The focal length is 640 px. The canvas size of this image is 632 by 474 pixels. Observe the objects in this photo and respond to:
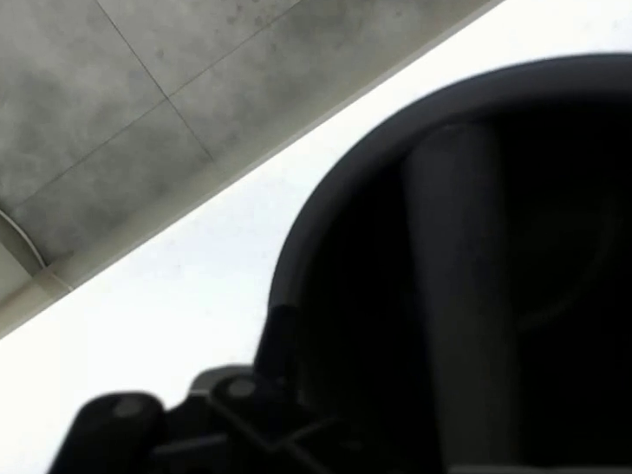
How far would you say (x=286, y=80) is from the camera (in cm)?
115.6

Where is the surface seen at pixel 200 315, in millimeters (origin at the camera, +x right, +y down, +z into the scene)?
(-60, 42, 338)

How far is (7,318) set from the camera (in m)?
1.05

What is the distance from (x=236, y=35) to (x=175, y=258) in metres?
0.89

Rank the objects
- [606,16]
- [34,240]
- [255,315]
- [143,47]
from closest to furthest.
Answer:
[606,16] < [255,315] < [143,47] < [34,240]

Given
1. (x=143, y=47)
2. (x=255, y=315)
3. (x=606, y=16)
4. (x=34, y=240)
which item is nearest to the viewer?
(x=606, y=16)

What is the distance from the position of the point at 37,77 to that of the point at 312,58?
1.647ft

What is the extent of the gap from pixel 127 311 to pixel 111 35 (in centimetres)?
94.5

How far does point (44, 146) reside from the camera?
124.5cm

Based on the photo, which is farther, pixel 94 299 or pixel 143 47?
pixel 143 47

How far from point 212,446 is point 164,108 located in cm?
115.4

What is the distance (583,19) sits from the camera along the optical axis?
0.27 metres

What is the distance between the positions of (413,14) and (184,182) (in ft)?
1.71

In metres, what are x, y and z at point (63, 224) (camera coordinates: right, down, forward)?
(-0.498, -0.025, 1.297)

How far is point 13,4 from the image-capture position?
1157 mm

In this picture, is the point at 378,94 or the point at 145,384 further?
the point at 145,384

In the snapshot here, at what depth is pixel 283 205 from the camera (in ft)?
1.02

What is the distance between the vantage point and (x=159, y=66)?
1.17 m

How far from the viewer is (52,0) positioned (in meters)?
1.15

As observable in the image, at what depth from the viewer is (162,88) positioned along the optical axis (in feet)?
3.89

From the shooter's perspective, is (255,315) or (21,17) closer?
(255,315)

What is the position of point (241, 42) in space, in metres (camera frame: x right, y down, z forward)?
(-0.129, -0.341, 1.143)

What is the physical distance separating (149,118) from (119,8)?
0.19 metres
